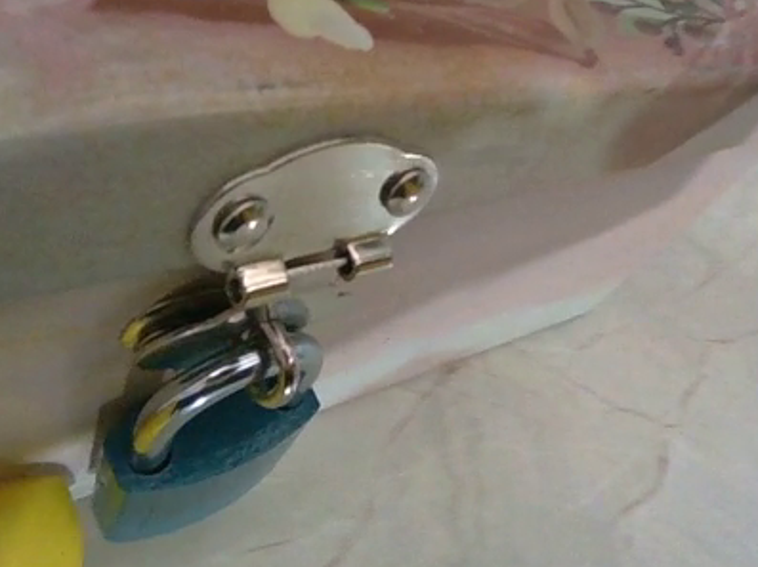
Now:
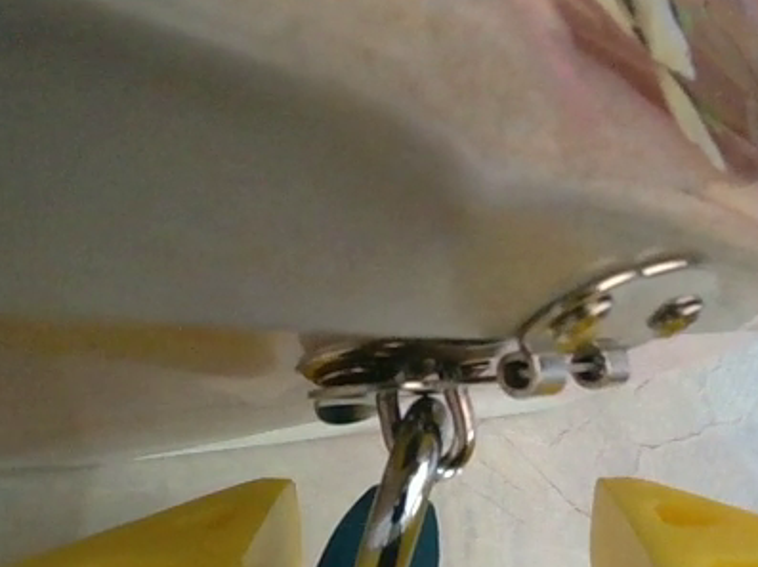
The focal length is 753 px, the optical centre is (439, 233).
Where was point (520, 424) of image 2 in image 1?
[539, 336]
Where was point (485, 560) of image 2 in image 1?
[497, 461]
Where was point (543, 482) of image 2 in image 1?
[569, 385]
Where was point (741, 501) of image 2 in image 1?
out of view
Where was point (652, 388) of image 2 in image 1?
[720, 283]
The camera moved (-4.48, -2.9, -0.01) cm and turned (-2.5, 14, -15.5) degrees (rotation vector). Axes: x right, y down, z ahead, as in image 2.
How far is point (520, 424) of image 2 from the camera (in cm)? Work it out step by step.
Match in image 1: (539, 336)
Lens distortion: small
Corrected for the turn = (539, 336) rotated by (2.5, -14, 15.5) degrees = (330, 301)
Disparity in x = 330 − 520 = -190 px
Pixels from centre = 330 − 439 = -109 px
Depth = (focal length × move right − pixels from centre × move ahead) ÷ disparity = (753 × (-4.48) − (-109) × (-0.01)) ÷ (-190) = (-3373.44 − 1.09) ÷ (-190) = -3374.53 ÷ (-190) = 17.8 cm
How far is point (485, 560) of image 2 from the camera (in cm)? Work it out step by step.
Match in image 1: (497, 461)
Lens distortion: small
Corrected for the turn = (497, 461) rotated by (2.5, -14, 15.5) degrees = (255, 412)
Disparity in x = 255 − 485 = -230 px
Pixels from centre = 255 − 439 = -184 px
Depth = (focal length × move right − pixels from centre × move ahead) ÷ disparity = (753 × (-4.48) − (-184) × (-0.01)) ÷ (-230) = (-3373.44 − 1.84) ÷ (-230) = -3375.28 ÷ (-230) = 14.7 cm
